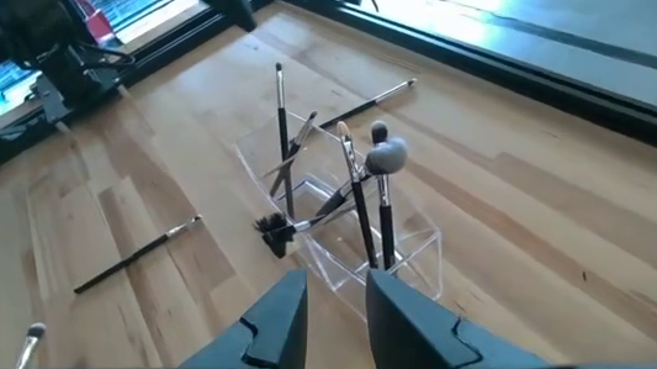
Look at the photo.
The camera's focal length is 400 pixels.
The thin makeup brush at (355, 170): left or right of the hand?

I'd say right.

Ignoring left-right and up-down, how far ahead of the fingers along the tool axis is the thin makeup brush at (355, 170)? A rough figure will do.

I'd say 15 centimetres.

